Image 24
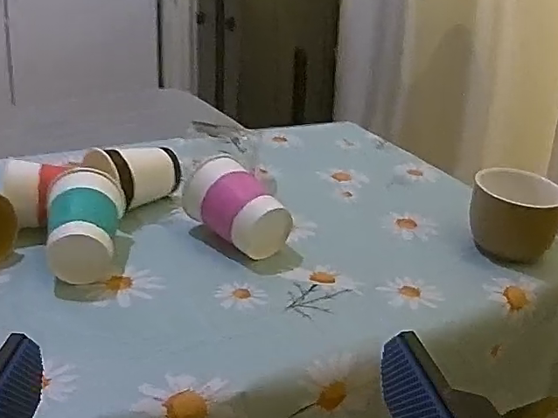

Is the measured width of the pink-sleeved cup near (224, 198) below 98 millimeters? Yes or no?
yes

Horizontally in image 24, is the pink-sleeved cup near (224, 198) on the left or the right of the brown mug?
left

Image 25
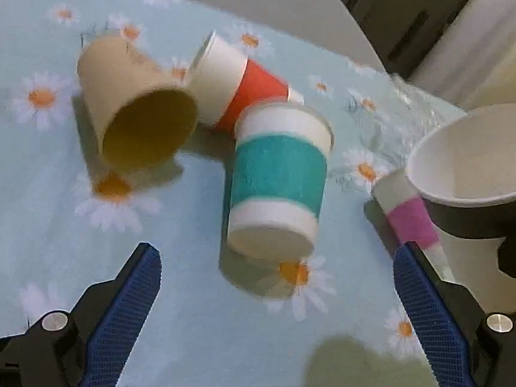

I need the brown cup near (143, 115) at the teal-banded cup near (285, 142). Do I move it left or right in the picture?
right

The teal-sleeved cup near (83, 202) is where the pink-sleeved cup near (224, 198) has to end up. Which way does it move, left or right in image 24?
left

